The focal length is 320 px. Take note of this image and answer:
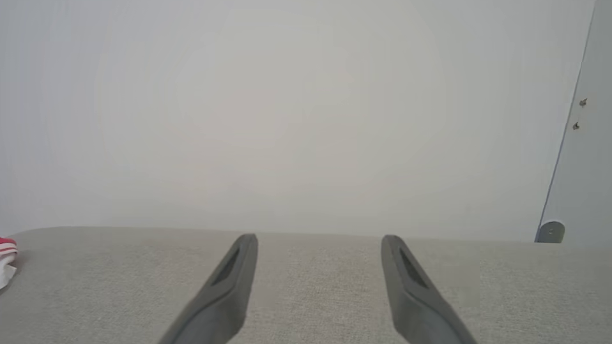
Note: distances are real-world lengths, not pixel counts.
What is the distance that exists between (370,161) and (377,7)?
22.9 centimetres

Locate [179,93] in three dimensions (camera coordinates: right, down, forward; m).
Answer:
(-0.225, -0.138, 0.594)

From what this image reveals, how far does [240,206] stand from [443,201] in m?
0.385

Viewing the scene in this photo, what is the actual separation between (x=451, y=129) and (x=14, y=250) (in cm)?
65.8

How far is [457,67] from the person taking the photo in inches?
18.97

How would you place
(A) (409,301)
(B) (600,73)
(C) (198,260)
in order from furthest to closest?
(B) (600,73) → (C) (198,260) → (A) (409,301)

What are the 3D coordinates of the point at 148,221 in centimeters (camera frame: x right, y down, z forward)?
(-34.7, 10.9, 70.1)

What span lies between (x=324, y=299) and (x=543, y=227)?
51.8cm

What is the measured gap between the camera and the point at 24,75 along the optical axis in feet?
2.148

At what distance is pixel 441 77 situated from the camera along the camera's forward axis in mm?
491

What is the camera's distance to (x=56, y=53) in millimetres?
624

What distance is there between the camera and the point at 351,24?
1.639 ft

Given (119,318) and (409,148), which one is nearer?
(119,318)

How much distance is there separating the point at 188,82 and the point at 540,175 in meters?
0.611

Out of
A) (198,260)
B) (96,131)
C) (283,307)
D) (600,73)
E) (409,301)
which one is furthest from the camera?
(96,131)

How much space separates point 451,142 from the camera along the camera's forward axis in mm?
512

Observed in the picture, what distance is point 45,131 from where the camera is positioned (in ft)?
2.259

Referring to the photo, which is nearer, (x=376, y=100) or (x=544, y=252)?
(x=544, y=252)

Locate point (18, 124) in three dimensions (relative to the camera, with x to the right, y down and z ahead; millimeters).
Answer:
(-617, -103, 699)

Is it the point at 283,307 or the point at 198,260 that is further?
the point at 198,260

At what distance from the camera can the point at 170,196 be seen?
2.204ft

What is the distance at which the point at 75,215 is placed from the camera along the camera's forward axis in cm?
75.0

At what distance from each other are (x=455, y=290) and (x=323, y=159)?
0.336 meters
